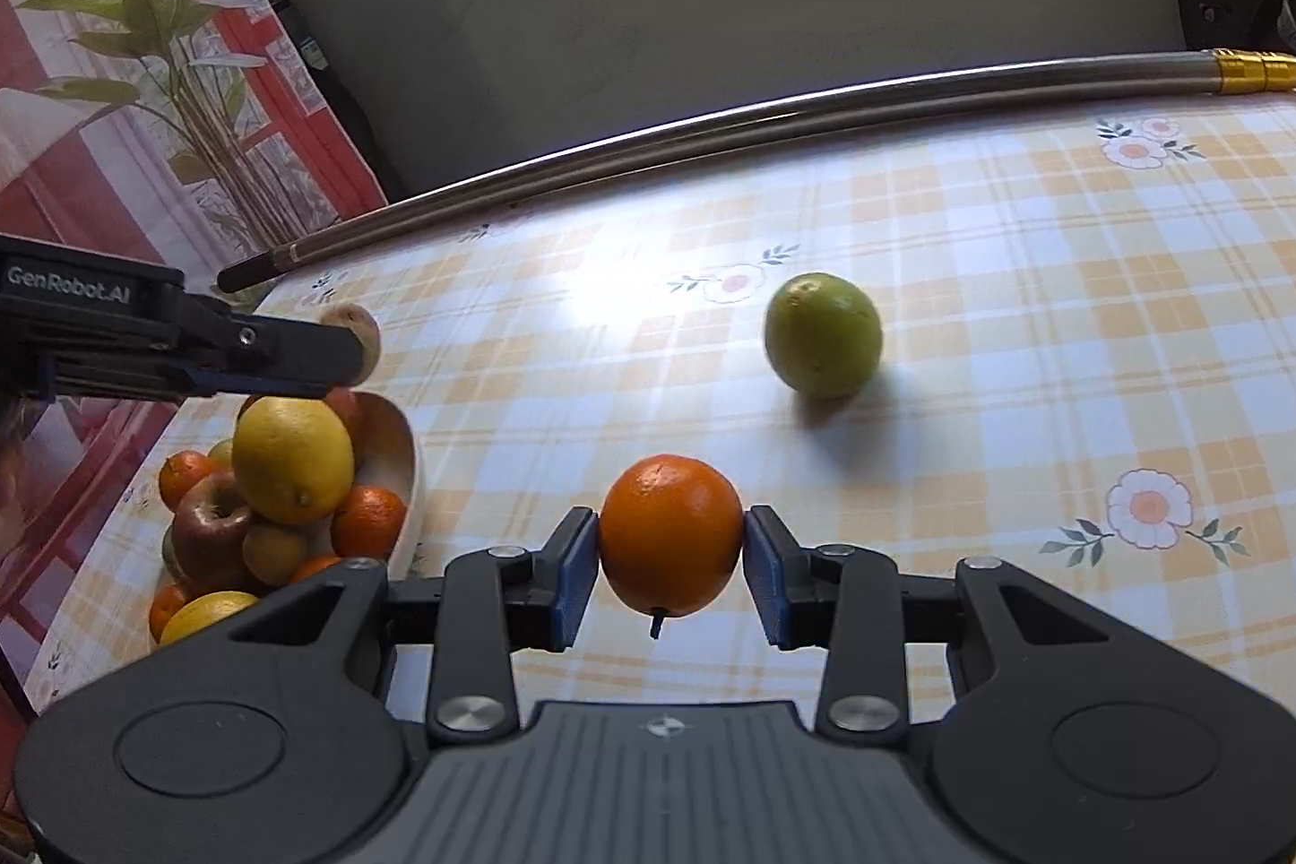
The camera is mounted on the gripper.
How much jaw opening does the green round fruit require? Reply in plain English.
I'd estimate 0.044 m.

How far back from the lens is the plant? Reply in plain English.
I'd say 0.685 m.

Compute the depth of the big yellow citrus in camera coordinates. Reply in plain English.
Somewhere near 0.236 m.

